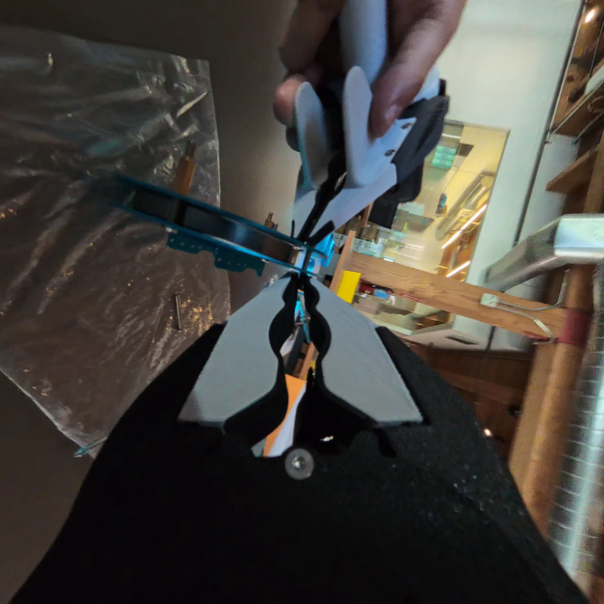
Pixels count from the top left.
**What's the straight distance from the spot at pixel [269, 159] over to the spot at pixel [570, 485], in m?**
3.02 m

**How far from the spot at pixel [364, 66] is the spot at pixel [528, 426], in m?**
3.40 m

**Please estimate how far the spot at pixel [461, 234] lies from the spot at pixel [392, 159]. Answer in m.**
5.28 m

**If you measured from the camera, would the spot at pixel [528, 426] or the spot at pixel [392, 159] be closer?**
the spot at pixel [392, 159]

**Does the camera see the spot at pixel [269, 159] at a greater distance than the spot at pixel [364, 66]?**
yep

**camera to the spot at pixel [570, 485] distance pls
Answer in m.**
1.90 m

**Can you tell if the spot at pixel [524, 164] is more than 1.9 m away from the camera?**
yep

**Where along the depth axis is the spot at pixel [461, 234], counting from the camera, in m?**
4.49 m

